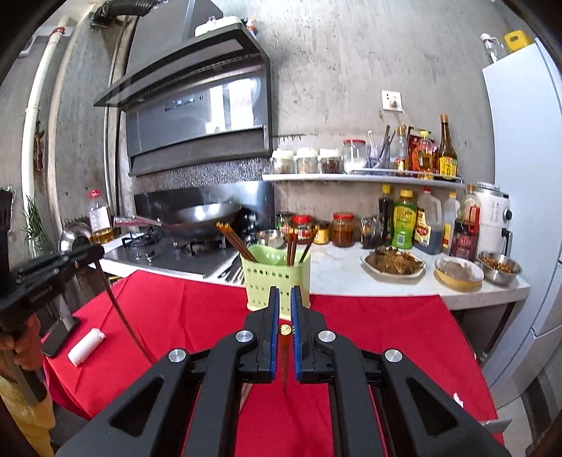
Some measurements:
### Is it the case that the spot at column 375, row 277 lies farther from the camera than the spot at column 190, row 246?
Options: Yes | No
No

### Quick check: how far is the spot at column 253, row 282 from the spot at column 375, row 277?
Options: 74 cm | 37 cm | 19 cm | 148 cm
37 cm

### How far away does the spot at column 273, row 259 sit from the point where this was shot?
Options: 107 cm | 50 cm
50 cm

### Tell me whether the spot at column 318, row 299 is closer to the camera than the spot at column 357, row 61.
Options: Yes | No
Yes

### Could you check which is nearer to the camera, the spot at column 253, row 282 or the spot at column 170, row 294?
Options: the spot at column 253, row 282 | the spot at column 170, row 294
the spot at column 253, row 282

